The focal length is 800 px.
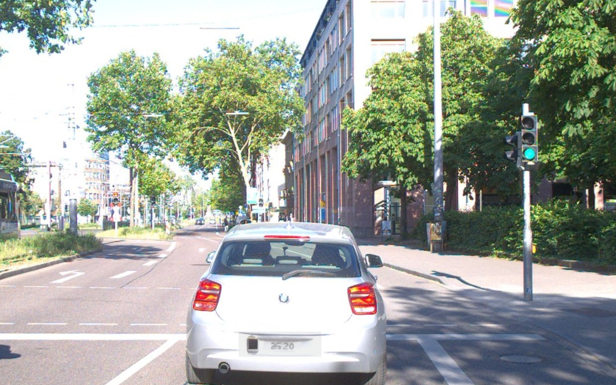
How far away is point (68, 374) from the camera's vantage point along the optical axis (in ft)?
24.3

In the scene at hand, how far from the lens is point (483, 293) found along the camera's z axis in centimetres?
1632

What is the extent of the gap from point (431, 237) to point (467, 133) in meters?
5.10

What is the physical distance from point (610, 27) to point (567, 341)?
14.7m

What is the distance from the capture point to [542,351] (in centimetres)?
924

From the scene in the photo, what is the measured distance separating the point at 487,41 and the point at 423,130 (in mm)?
4703

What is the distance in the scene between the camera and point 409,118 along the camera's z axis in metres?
36.3

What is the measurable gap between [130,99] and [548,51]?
41.1 m

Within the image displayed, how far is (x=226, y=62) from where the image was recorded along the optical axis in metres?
78.5

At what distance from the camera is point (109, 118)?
2307 inches

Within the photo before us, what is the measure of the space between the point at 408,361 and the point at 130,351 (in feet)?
9.85

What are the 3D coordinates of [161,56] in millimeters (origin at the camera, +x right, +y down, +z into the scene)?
(-11438, -10081, 62392)

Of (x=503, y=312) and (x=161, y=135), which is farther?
(x=161, y=135)

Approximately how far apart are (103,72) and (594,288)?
48925mm

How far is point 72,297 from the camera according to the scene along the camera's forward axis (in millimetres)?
14724

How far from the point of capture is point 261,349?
631cm

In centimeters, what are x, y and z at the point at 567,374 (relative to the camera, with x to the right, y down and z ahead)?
(255, 170, 784)

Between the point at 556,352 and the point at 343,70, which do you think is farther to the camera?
the point at 343,70

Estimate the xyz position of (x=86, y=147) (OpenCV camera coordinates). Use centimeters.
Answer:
(-1821, -350, 6575)

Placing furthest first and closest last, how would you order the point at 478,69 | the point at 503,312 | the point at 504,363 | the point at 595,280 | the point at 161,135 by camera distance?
the point at 161,135, the point at 478,69, the point at 595,280, the point at 503,312, the point at 504,363

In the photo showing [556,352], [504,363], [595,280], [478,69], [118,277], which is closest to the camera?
[504,363]

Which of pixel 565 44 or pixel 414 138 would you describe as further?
pixel 414 138

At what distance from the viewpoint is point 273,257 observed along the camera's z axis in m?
8.81
